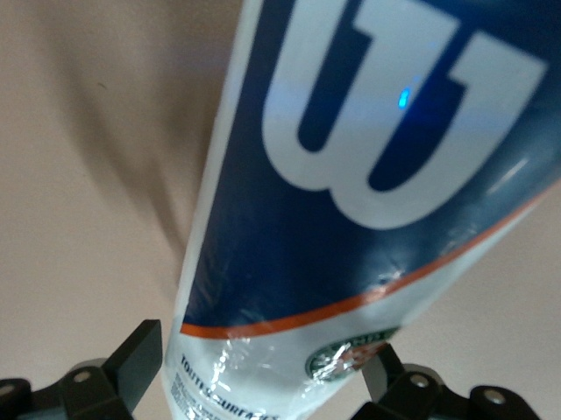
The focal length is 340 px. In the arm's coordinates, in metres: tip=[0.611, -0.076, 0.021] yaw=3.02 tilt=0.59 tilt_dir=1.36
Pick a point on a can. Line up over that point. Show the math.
Can: at (387, 137)
Spot straight below the gripper: (267, 292)
Offset right in the image ≈ 0.045 m
Offset up in the image ≈ 0.101 m
Image right, in the arm's axes = (cos(yaw), sin(yaw)) = (cos(3.02), sin(3.02)) = (-0.993, 0.121)
Image up, in the arm's axes = (-sin(yaw), cos(yaw)) = (-0.121, -0.993)
Move = offset right × image right + offset up × image up = 0.045 × (-0.993, 0.121) + 0.101 × (-0.121, -0.993) = (-0.057, -0.095) m
New position = tip + move = (0.611, -0.076) + (-0.057, -0.095) = (0.554, -0.171) m
Distance to move = √((-0.057)² + (-0.095)²) = 0.111 m
Lined up before moving (within 0.02 m)? 0.111 ≥ 0.02, so no
